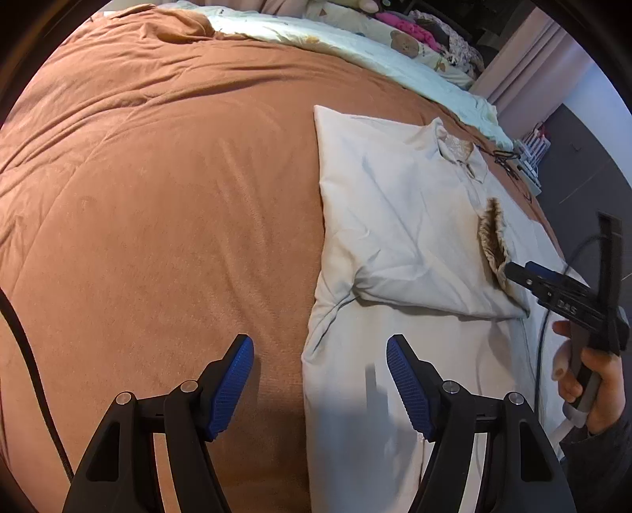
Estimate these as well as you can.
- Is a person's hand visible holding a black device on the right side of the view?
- Yes, it is.
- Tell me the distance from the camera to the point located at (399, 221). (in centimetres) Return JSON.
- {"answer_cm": 20}
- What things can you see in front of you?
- I can see a brown bed cover, a white garment partly folded on it, pale blue bedding, a curtain, and a hand holding a black gripper device.
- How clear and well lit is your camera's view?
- The view is fairly bright and mostly clear, with dark curved edges around the corners.
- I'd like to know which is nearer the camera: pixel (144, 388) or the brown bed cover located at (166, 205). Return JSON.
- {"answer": "pixel (144, 388)"}
